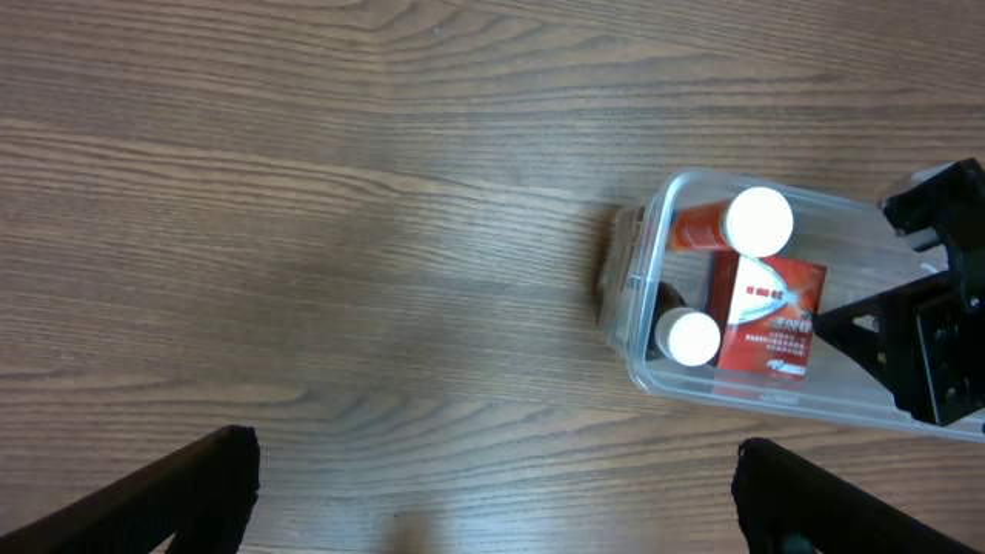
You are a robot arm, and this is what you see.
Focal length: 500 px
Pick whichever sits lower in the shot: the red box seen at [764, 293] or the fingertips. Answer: The fingertips
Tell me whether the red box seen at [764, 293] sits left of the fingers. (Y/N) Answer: N
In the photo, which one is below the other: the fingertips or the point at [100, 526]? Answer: The point at [100, 526]
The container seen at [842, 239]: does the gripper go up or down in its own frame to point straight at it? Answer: Down
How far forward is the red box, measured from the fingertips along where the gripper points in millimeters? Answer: About 243 millimetres
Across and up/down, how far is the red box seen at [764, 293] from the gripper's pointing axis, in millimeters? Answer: 192 millimetres to the right, then 93 millimetres down
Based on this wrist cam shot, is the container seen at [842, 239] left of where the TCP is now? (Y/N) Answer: N
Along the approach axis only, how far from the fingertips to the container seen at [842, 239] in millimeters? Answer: About 305 millimetres
